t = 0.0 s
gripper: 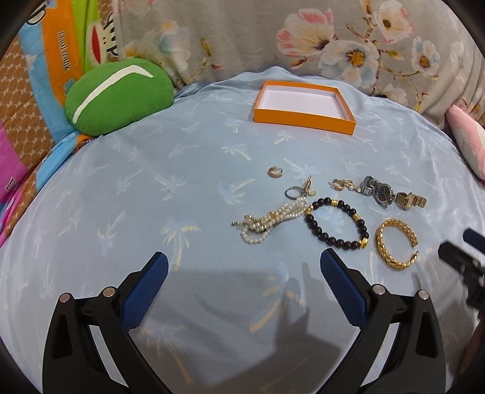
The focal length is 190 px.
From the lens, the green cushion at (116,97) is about 37 cm away.
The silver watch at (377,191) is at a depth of 19 cm.
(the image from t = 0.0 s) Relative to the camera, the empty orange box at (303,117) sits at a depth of 32 cm.
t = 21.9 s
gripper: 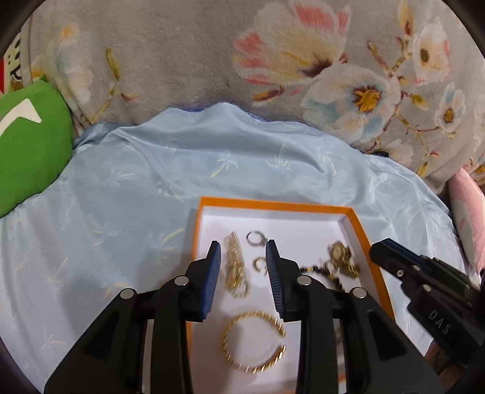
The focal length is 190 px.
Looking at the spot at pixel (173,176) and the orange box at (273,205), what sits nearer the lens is the orange box at (273,205).
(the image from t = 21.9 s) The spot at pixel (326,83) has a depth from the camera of 26 cm.
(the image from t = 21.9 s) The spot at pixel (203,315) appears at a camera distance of 6 cm.
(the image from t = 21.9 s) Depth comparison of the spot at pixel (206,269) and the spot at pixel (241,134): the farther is the spot at pixel (241,134).
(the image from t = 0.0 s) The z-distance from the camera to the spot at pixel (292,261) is 14 cm.
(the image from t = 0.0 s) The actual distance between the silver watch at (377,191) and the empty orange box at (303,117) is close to 21 cm.
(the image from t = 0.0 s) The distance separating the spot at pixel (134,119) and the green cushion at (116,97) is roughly 9 cm.
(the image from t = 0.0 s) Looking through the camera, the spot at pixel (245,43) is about 43 cm away.
